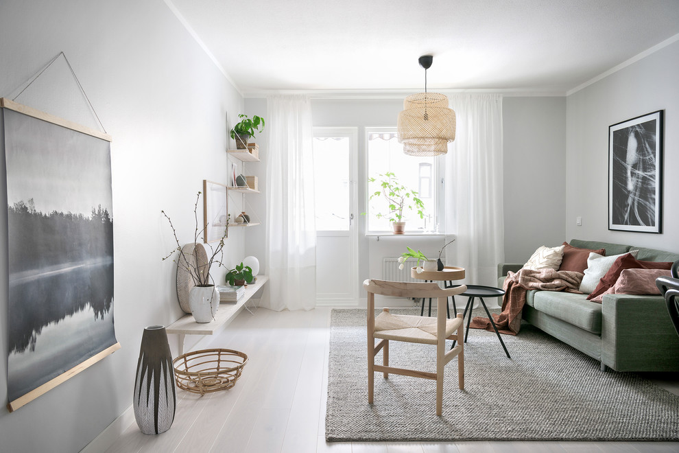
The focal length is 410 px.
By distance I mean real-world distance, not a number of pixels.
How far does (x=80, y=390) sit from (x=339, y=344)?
2105 millimetres

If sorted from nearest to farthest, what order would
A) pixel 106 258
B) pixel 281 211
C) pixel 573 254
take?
1. pixel 106 258
2. pixel 573 254
3. pixel 281 211

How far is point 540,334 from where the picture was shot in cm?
387

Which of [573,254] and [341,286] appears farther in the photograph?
[341,286]

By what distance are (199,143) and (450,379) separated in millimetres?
2647

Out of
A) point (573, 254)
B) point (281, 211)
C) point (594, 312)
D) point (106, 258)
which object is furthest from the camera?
point (281, 211)

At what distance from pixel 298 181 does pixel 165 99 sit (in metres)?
2.23

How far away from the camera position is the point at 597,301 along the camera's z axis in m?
3.18

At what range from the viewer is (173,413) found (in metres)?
2.14

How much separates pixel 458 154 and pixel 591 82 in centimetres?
159

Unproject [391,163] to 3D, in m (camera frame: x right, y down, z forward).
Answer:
(0.63, -0.77, 5.08)

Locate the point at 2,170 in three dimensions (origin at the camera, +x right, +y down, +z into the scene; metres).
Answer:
(-1.13, -0.19, 1.39)

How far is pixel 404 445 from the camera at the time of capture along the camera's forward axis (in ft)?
6.61

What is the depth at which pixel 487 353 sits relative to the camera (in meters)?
3.31

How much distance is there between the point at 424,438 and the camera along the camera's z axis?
2061 mm

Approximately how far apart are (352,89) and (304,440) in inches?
155

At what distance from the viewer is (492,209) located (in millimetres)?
4914

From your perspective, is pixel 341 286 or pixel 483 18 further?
pixel 341 286

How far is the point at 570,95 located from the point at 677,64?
1558 mm

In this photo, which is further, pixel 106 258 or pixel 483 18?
pixel 483 18

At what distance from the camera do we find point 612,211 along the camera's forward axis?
4219 mm

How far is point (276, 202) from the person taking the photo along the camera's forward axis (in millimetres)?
4887

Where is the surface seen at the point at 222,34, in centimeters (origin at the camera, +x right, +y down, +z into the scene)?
(-95, -156, 337)
